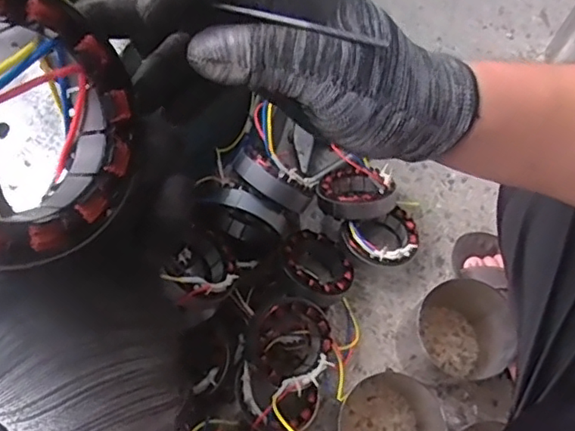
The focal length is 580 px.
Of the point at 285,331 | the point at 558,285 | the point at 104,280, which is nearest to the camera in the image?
the point at 104,280

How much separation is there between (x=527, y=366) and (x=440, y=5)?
741 millimetres

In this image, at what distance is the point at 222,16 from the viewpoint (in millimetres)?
259

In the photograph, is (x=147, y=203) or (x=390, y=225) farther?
(x=390, y=225)

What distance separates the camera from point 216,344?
29.63 inches

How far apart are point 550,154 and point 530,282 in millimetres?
206

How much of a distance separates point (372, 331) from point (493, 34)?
571 millimetres

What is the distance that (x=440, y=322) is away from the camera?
858mm

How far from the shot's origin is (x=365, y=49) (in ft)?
0.798

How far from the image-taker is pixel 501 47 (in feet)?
3.328

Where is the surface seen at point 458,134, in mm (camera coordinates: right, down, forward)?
(84, -40, 286)

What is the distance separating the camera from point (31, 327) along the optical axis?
229 millimetres

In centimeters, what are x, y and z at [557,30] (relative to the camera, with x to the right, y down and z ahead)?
(47.3, -32.4, 101.6)

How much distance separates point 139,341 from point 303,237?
59.0cm

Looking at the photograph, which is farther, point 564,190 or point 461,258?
point 461,258

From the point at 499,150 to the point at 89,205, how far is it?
8.27 inches

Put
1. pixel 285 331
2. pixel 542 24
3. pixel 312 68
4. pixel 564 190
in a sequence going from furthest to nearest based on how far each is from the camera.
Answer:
pixel 542 24
pixel 285 331
pixel 564 190
pixel 312 68

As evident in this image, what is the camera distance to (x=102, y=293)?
267 millimetres

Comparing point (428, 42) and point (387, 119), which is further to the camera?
point (428, 42)

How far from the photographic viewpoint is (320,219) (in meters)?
0.891

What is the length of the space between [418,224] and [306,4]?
2.273 ft

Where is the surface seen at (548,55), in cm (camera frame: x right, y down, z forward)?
(46.4, -28.5, 103.2)

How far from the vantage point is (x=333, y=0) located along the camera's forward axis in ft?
0.811
